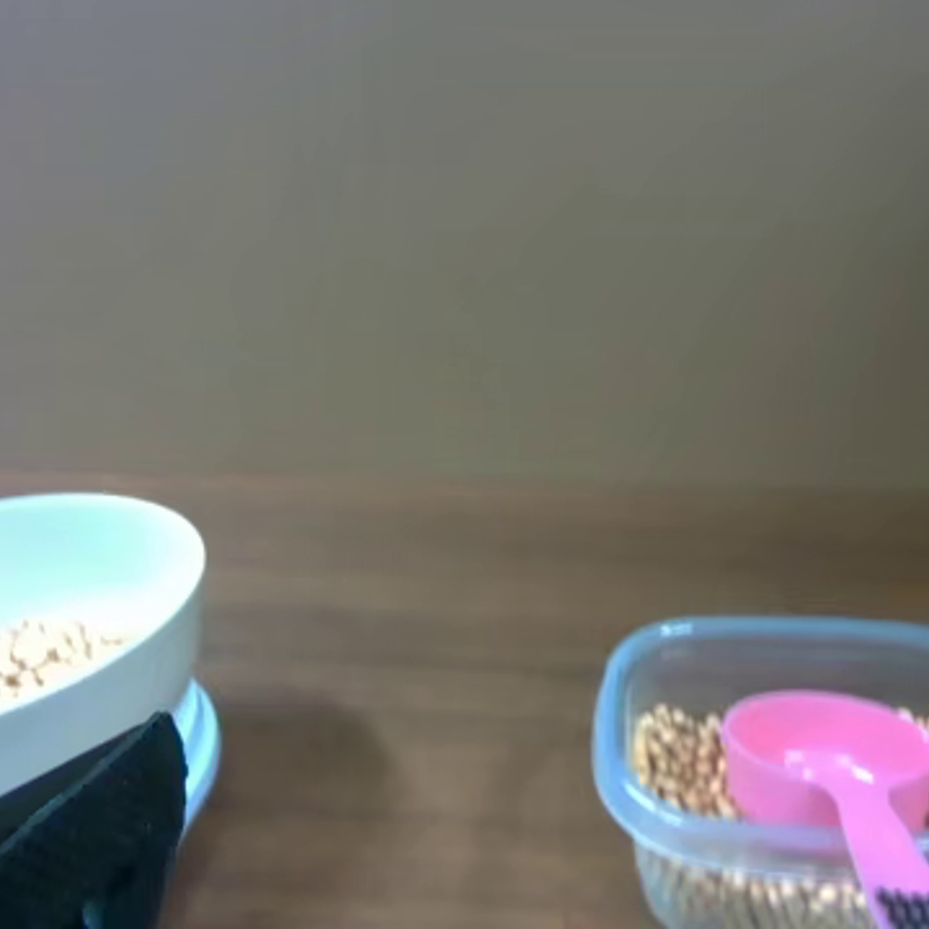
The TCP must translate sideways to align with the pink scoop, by 8 centimetres to the right.
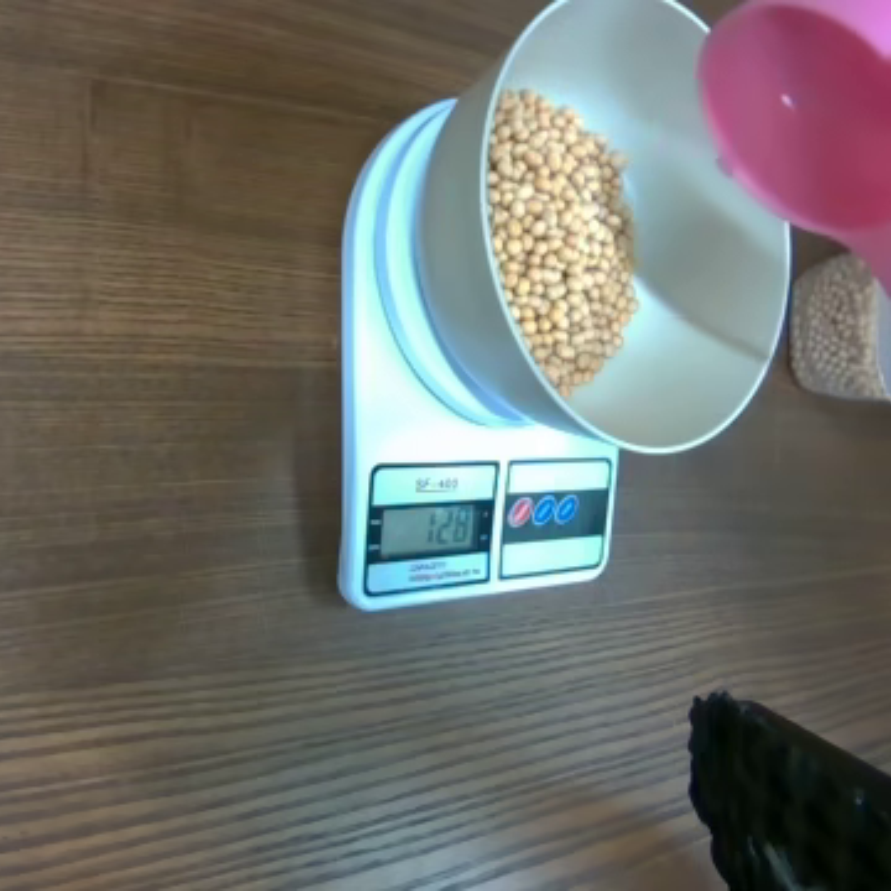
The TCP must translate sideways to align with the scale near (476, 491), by 6 centimetres to the right.
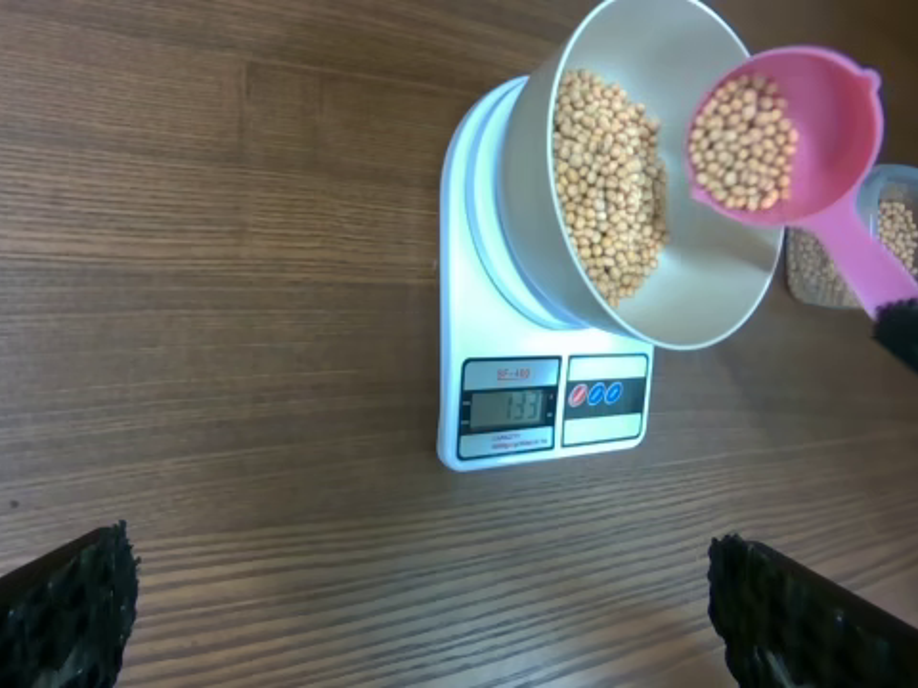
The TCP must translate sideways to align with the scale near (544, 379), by 6 centimetres to the right.
